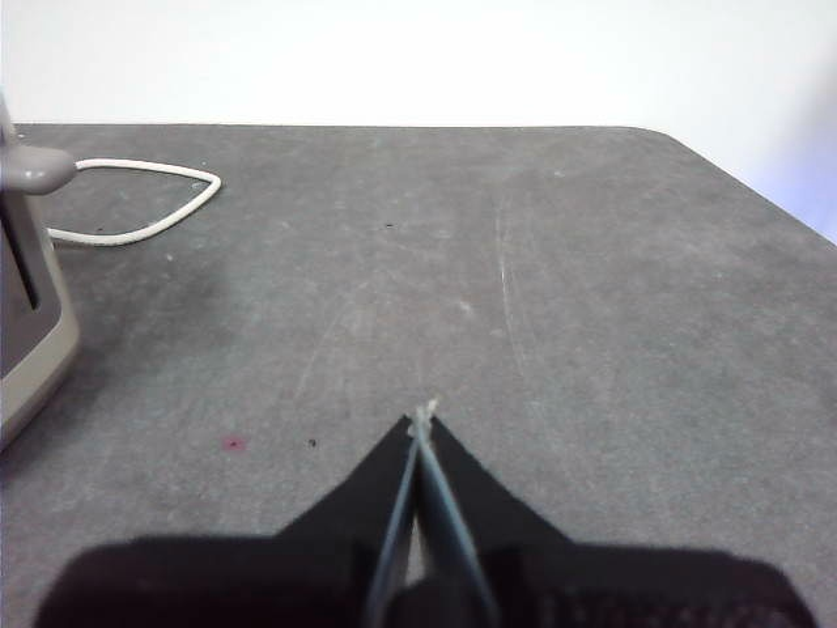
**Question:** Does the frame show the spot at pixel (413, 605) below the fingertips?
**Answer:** yes

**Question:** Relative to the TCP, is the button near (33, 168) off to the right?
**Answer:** no

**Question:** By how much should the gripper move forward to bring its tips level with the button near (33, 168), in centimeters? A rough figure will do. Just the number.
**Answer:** 12

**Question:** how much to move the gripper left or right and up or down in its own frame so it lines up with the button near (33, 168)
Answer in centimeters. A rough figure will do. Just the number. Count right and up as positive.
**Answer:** [-15, 4]

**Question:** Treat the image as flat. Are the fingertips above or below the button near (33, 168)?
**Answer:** below

